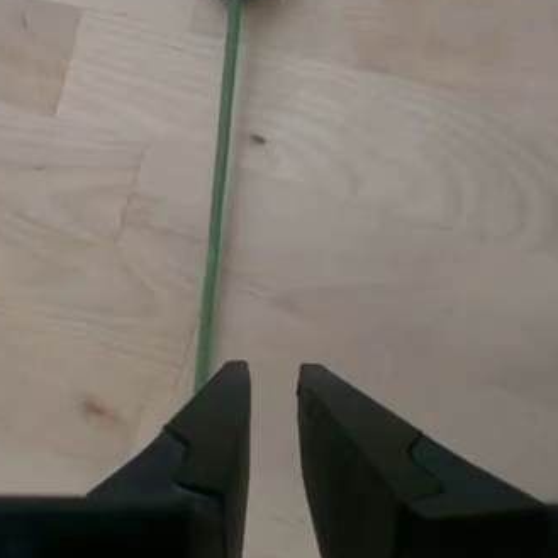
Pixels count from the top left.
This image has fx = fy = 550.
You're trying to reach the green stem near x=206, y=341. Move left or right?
Confirmed: left.
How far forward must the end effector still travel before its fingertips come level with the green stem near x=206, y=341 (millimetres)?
103 millimetres more.
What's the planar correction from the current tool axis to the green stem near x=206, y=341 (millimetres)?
Move 18 millimetres to the left and 42 millimetres down.
